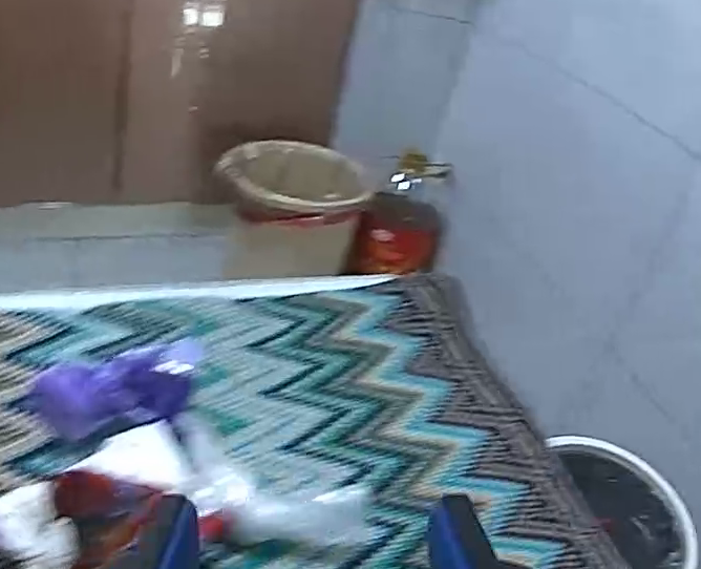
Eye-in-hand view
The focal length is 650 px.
(1) Work out how far the surface at column 272, row 133 is from the camera's viewpoint.
Solution: 1.350 meters
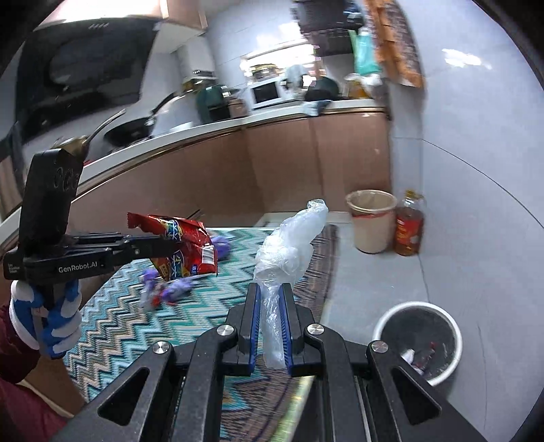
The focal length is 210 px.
(2) Work out how far the surface at column 262, row 202 is from the camera's viewpoint.
Solution: 1.533 meters
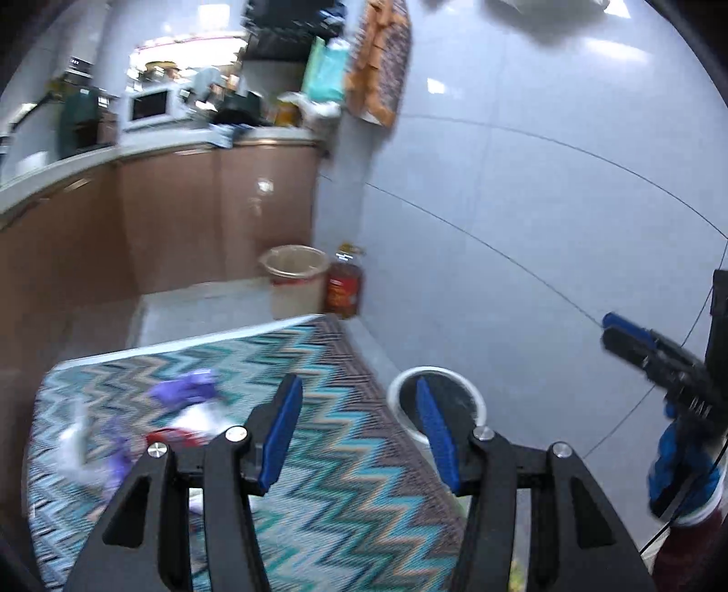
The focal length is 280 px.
(3) Work out how far the surface at column 212, row 418 is from the camera's viewpoint.
Solution: 0.283 meters
